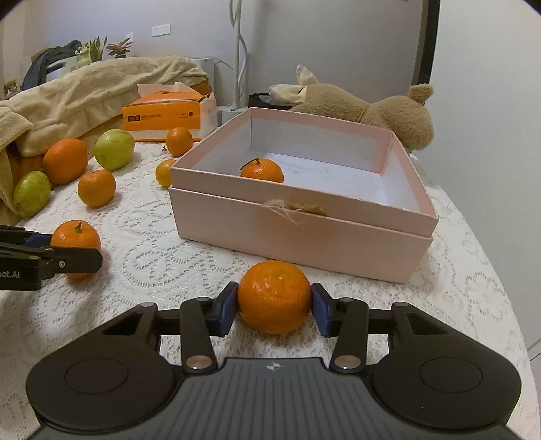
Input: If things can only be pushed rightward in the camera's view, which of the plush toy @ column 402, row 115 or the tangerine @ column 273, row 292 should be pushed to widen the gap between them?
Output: the plush toy
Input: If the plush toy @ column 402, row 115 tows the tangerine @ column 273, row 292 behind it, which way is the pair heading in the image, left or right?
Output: right
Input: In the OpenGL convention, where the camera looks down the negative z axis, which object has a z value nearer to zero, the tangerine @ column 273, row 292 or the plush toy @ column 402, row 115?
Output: the tangerine
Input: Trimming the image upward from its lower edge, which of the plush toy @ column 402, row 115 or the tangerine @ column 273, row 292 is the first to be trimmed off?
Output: the tangerine
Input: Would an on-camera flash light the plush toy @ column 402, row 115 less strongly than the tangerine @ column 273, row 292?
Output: yes
